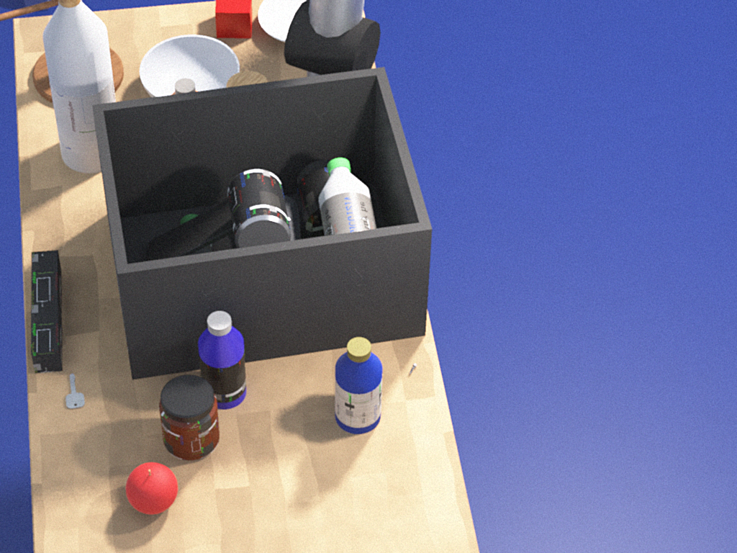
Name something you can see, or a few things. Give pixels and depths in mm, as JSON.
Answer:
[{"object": "bottle", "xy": [223, 360], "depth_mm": 2393}, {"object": "cube", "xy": [233, 19], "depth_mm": 2897}]

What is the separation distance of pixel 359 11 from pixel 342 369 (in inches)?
21.46

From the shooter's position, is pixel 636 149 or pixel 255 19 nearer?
pixel 255 19

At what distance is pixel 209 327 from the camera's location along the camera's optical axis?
2.374 metres

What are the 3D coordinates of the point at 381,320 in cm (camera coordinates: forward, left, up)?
(251.2, -1.8, -5.8)

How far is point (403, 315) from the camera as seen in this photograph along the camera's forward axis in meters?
2.513

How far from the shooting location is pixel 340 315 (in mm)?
2488

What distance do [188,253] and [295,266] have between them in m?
0.230

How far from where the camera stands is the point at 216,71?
286.4 cm

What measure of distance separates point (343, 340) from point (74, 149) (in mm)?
505

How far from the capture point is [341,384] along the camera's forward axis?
2.385 meters

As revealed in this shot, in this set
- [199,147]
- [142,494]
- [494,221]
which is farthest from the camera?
[494,221]

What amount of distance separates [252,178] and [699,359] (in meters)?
1.481

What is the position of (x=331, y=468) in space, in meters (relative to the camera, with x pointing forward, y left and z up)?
(2.418, 0.048, -0.246)

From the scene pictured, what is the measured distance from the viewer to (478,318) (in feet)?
12.364

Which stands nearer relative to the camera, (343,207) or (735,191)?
(343,207)

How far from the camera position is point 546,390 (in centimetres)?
365.7

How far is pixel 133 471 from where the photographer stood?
7.707 ft
